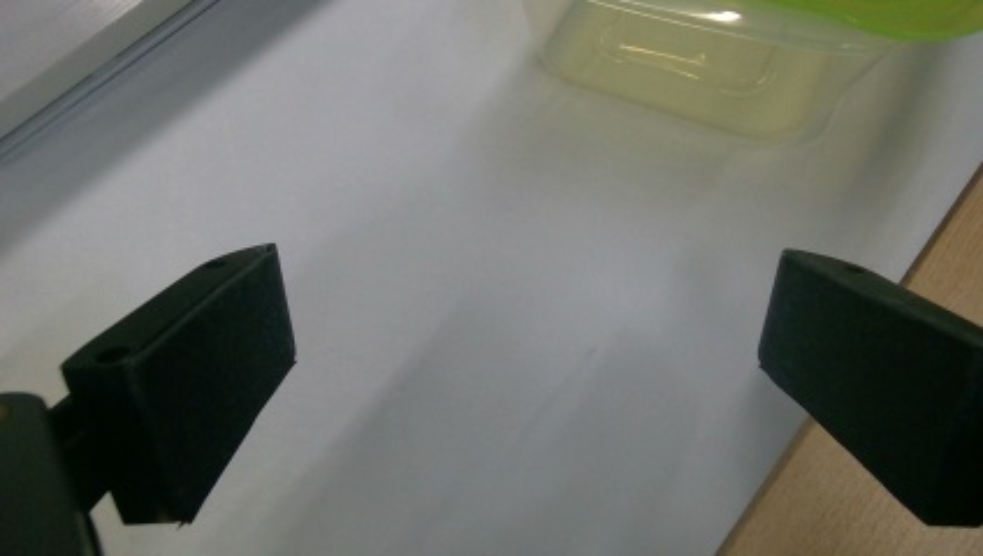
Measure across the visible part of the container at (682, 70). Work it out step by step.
Real size ≈ 8.9 cm
Opposite edges: (560, 24), (842, 90)
Apparent size = √((842 − 560)² + (90 − 24)²) = 290 px
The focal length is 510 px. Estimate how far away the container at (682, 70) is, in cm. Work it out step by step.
Distance from the camera = focal length × real size / apparent size = 510 × 8.9 / 290 = 15.7 cm
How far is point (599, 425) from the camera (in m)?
0.114
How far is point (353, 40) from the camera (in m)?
0.183
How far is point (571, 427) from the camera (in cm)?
11.5
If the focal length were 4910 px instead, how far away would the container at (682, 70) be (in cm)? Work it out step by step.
Distance from the camera = focal length × real size / apparent size = 4910 × 8.9 / 290 = 150.7 cm
